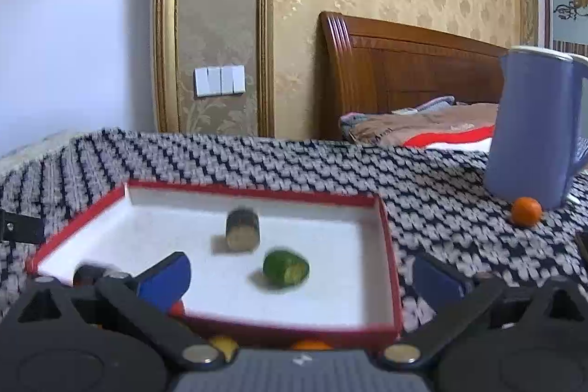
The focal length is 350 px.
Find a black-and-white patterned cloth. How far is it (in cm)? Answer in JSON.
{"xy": [266, 165], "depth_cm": 57.4}
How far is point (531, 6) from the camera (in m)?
2.145
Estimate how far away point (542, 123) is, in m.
0.399
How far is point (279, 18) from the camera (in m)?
1.196
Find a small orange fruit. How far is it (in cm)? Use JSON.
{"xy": [525, 212], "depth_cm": 36.7}
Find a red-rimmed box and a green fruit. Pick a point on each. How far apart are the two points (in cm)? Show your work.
Red-rimmed box: at (387, 249), depth ≈ 29.5 cm
Green fruit: at (286, 269), depth ≈ 27.3 cm
Gap across the image ≈ 9.0 cm
Depth gap = 29.5 − 27.3 = 2.2 cm
Total distance = √(gap across the image² + depth gap²) = √(9.0² + 2.2²) = 9.3 cm
